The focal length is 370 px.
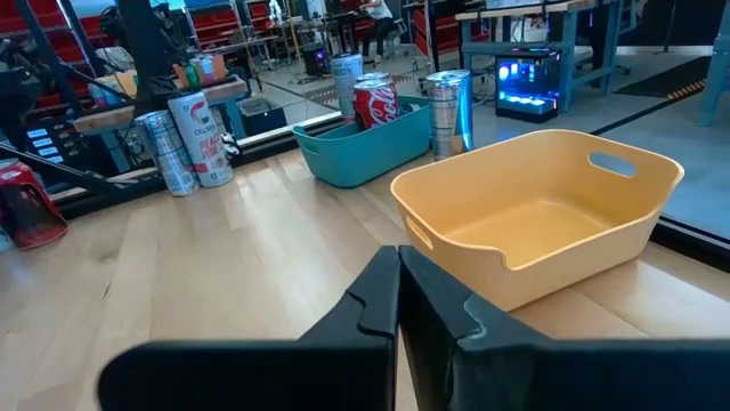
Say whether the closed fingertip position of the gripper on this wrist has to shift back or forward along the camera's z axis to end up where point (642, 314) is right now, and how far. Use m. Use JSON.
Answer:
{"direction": "forward", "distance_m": 0.152}

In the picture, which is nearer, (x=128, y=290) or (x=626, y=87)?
(x=128, y=290)

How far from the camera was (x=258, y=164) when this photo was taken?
2.313 ft

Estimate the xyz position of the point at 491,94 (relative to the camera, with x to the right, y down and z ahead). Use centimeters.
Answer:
(129.3, -111.6, 378.0)

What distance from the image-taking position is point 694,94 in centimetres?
298.8

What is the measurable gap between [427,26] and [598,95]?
1962 mm

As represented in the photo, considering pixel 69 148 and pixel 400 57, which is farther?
pixel 400 57

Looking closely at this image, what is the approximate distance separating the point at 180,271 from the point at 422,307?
410 millimetres

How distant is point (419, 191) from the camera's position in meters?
0.359

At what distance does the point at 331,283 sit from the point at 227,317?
99 millimetres

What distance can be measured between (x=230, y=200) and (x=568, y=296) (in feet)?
1.555

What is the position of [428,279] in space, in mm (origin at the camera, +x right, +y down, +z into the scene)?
(14, 17, 83)

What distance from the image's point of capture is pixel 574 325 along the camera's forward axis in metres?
0.264

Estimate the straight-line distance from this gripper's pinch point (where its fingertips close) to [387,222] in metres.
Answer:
0.326

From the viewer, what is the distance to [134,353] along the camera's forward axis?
3.5cm

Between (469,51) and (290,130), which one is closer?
(290,130)

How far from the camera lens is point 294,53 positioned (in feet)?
16.691

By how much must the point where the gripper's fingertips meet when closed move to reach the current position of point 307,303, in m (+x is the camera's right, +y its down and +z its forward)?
(-0.063, 0.072, 0.228)

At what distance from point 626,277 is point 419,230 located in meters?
0.169

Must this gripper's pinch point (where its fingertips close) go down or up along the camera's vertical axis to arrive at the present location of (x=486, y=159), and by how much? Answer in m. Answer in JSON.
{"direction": "up", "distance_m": 0.063}

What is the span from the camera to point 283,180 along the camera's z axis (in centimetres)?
61.1

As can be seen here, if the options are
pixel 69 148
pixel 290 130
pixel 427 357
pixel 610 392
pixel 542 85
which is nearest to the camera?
pixel 610 392

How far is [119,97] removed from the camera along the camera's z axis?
1.937m

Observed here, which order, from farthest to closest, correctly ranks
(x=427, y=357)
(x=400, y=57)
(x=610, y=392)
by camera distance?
1. (x=400, y=57)
2. (x=427, y=357)
3. (x=610, y=392)

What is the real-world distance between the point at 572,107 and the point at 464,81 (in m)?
3.298

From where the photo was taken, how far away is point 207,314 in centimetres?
34.7

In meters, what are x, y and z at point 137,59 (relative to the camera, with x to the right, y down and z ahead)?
(-0.368, -0.232, 0.595)
